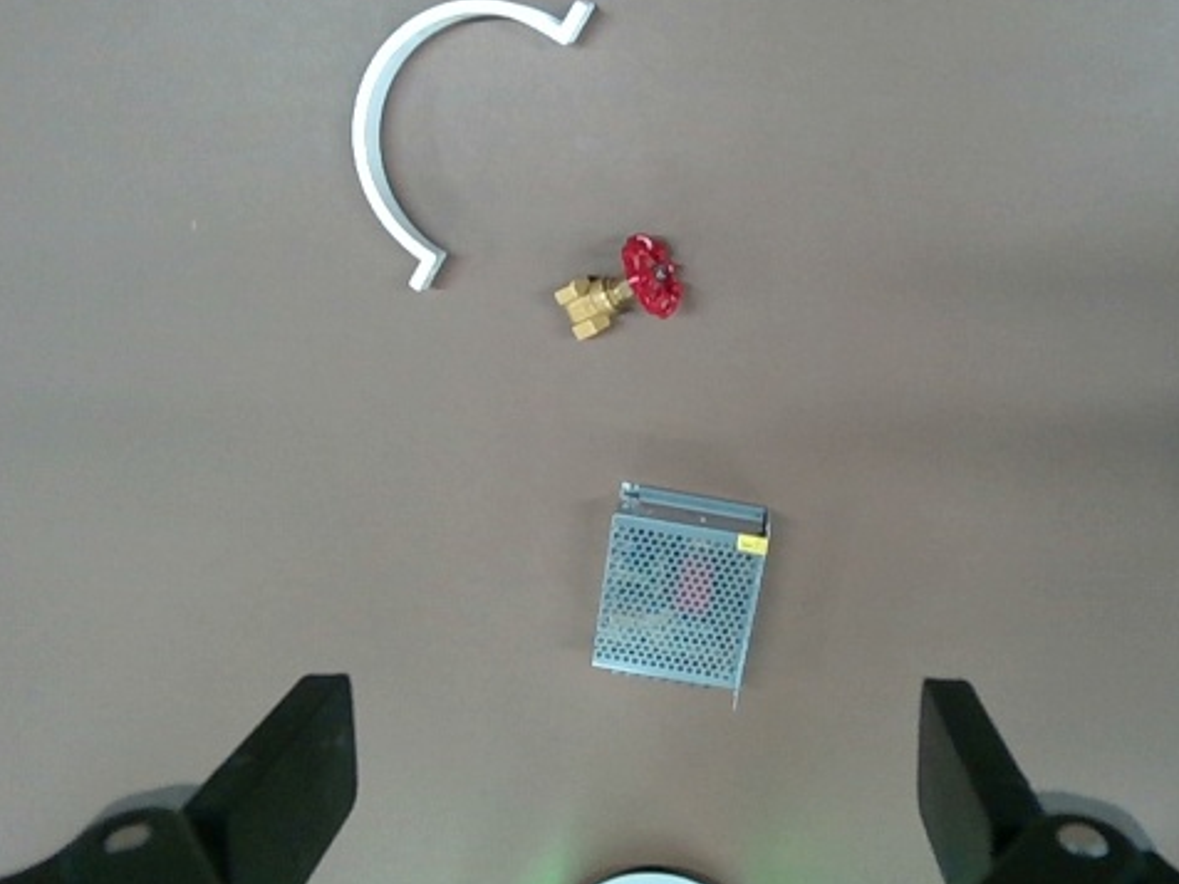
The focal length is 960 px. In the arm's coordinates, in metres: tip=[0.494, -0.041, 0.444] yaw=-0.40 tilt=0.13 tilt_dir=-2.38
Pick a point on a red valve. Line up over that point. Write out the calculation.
Red valve: at (647, 258)
Spot straight below the gripper: (716, 323)
Offset right in the image ≈ -0.038 m
Offset up in the image ≈ 0.045 m
Image right, in the arm's axes = (cos(yaw), sin(yaw)) = (cos(-0.40), sin(-0.40)) = (0.921, -0.389)
Image up, in the arm's axes = (-sin(yaw), cos(yaw)) = (0.389, 0.921)
Move = offset right × image right + offset up × image up = -0.038 × (0.921, -0.389) + 0.045 × (0.389, 0.921) = (-0.017, 0.056) m
Target = tip + move = (0.494, -0.041) + (-0.017, 0.056) = (0.477, 0.015) m
Length of the move = √((-0.017)² + 0.056²) = 0.059 m
Lined up before moving (within 0.02 m)? 0.059 ≥ 0.02, so no
